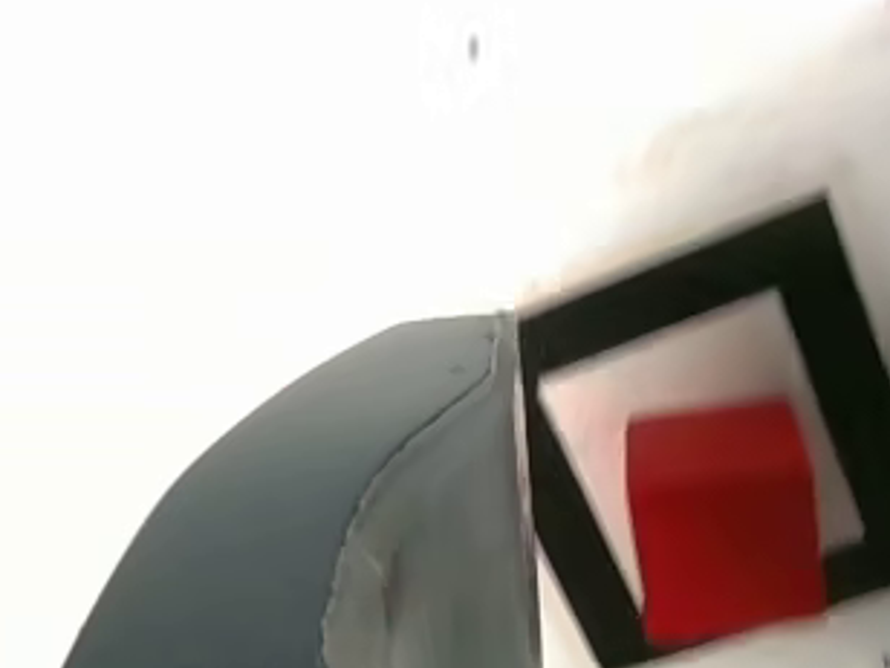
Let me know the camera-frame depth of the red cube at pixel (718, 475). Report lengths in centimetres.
24.4
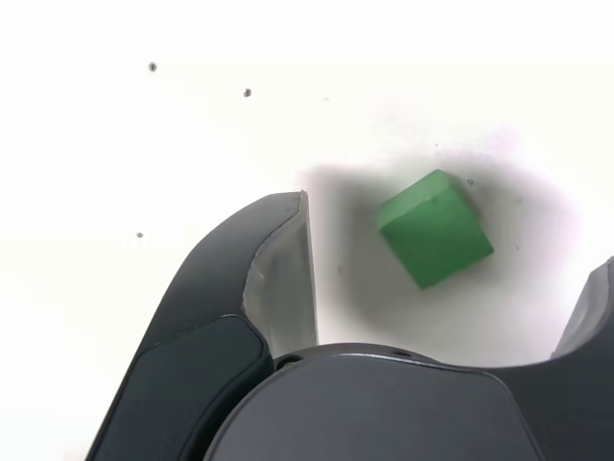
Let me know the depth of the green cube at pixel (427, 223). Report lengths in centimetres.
17.9
